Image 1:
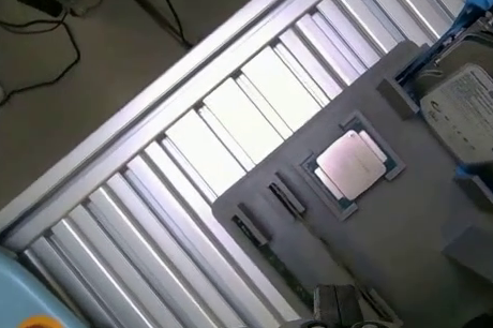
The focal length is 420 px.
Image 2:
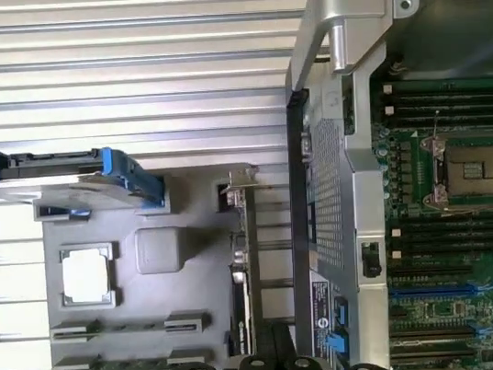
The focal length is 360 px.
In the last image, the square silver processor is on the left.
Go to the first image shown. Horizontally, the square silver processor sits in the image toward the right.
